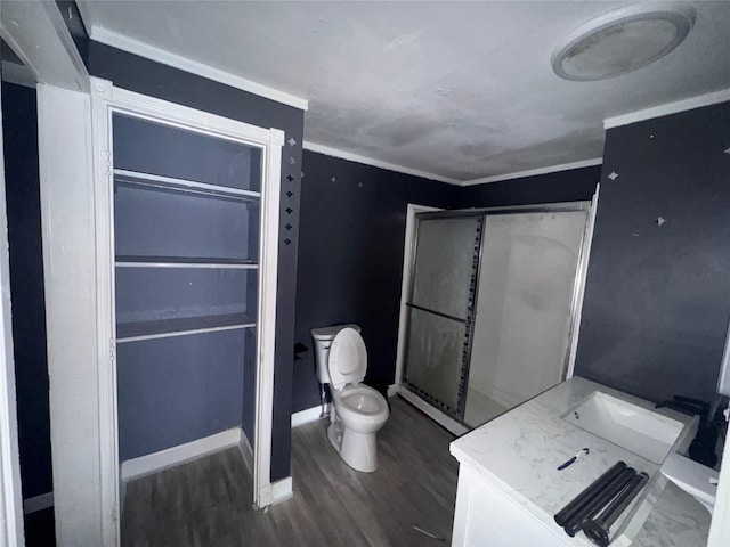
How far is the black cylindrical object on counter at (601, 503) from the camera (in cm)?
82.3
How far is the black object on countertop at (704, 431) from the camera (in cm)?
105.9
